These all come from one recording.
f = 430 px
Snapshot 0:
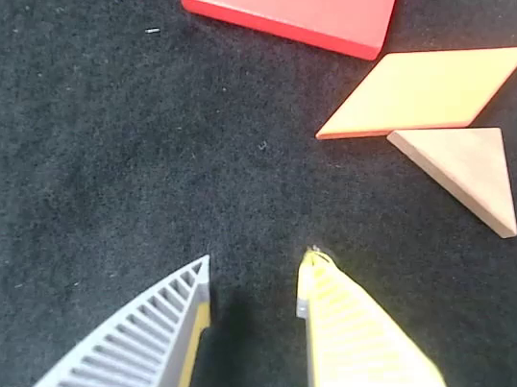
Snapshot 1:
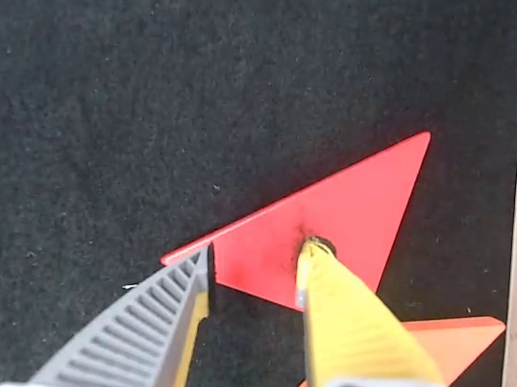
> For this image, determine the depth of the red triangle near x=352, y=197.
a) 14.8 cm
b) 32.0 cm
a
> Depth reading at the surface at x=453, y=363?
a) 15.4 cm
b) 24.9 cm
a
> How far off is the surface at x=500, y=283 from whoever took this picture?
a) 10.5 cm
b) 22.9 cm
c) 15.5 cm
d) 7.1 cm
c
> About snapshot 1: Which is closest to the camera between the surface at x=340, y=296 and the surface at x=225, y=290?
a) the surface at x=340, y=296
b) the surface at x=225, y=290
a
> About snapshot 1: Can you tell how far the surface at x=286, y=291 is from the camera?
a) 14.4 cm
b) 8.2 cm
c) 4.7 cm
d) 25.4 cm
a
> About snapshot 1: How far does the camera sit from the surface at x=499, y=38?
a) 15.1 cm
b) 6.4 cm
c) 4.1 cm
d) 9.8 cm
a
